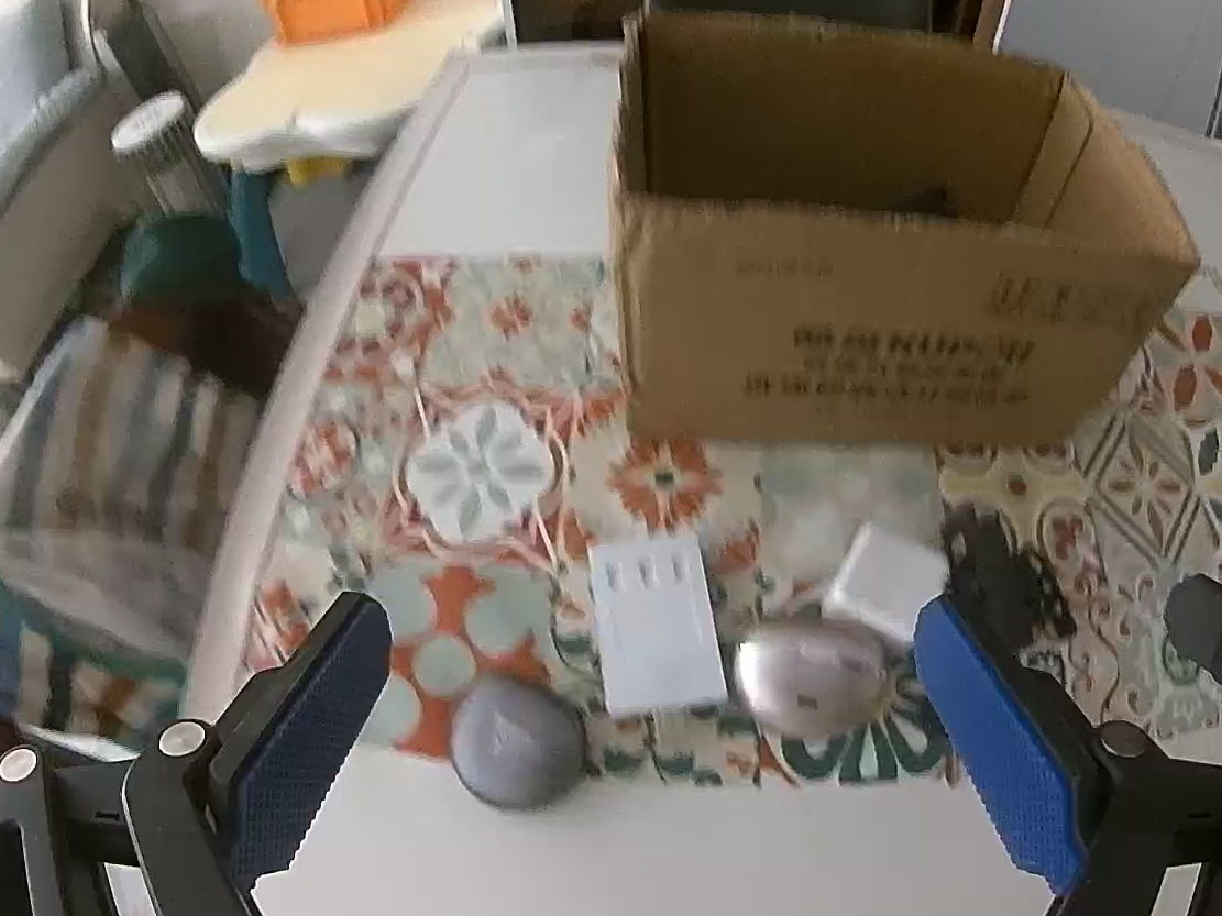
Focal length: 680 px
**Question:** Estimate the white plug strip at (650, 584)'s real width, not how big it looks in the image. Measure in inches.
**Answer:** 1.8 inches

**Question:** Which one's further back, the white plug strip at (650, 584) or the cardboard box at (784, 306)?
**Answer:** The white plug strip

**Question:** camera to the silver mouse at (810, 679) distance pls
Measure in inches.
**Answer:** 9.4 inches

